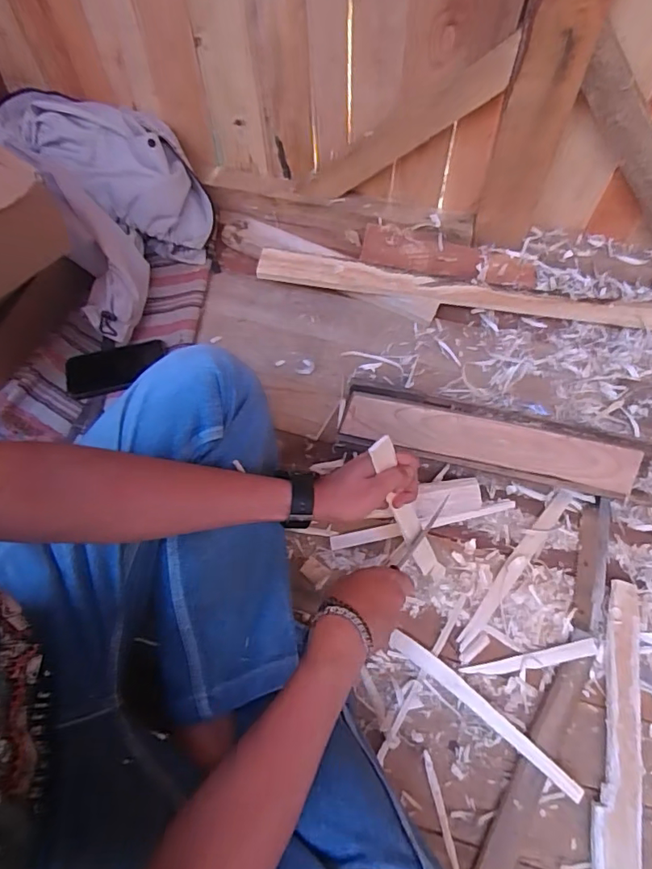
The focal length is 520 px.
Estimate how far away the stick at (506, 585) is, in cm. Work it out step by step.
Opposite edges: (568, 491), (458, 646)
True span across the line of sight ≈ 24.3 cm
Apparent span = √((568 - 458)² + (646 - 491)²) = 190 px
Distance = focal length × true span / apparent span = 520 × 24.3 / 190 = 66.5 cm
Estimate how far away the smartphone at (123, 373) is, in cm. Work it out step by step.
Opposite edges: (65, 370), (169, 349)
True span across the line of sight ≈ 16.2 cm
Apparent span = √((169 - 65)² + (370 - 349)²) = 106 px
Distance = focal length × true span / apparent span = 520 × 16.2 / 106 = 79.5 cm
